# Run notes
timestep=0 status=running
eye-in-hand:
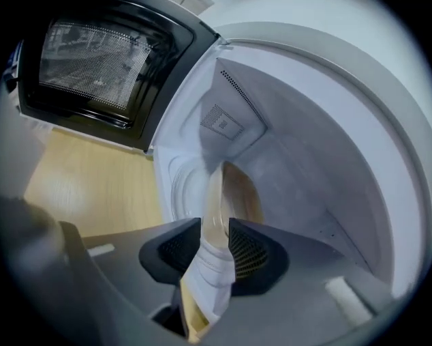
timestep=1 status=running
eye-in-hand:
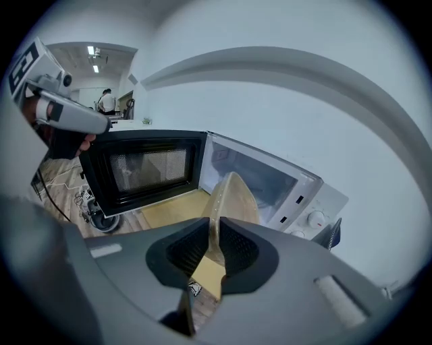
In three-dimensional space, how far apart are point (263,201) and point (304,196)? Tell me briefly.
I get 7.5 inches.
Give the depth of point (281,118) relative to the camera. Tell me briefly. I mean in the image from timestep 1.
19.2 inches.
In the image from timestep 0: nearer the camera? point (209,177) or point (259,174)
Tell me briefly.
Point (209,177), it seems.
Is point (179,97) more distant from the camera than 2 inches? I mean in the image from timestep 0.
yep
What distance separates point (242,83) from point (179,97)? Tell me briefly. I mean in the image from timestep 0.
The distance is about 4.1 inches.
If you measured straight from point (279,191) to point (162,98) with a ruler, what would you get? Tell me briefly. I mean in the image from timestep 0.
About 13.4 inches, straight-line.
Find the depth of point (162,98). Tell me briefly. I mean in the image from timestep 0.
4.8 inches or so.
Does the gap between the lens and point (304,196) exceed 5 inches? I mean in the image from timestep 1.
yep
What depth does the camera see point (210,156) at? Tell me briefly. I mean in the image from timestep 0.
Around 11.0 inches.
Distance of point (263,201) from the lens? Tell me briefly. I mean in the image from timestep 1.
It's 15.0 inches away.
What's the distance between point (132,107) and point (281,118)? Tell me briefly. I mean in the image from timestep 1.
The distance is about 100.9 inches.
